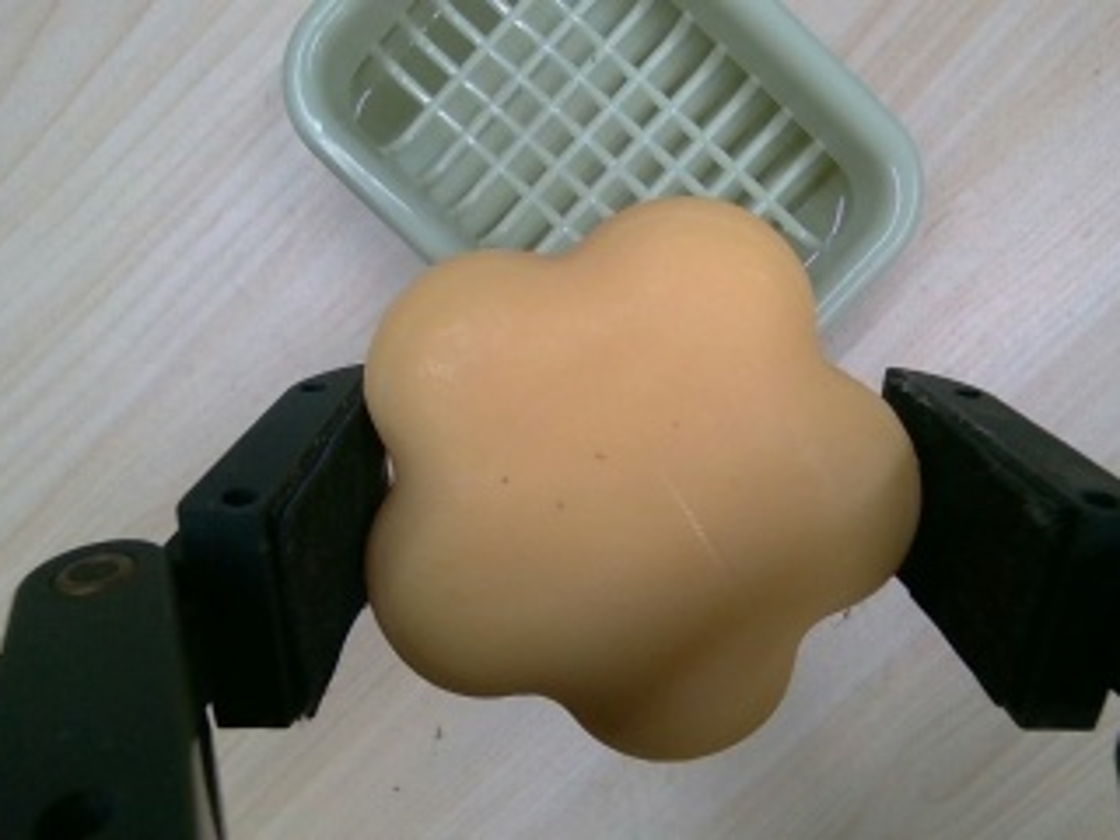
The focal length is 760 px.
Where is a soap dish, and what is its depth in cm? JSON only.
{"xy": [502, 113], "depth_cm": 17.3}
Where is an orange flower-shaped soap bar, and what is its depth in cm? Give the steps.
Position in the image: (656, 498)
Endpoints: (368, 567), (889, 416)
Size in the image = √((889 − 368)² + (567 − 416)²) = 542 px
Actual size ≈ 6.2 cm
Distance from the camera = focal length × actual size / size in the image = 760 × 6.2 / 542 = 8.7 cm
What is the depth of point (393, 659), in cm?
19.7
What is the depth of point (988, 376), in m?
0.19
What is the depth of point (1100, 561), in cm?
7.1
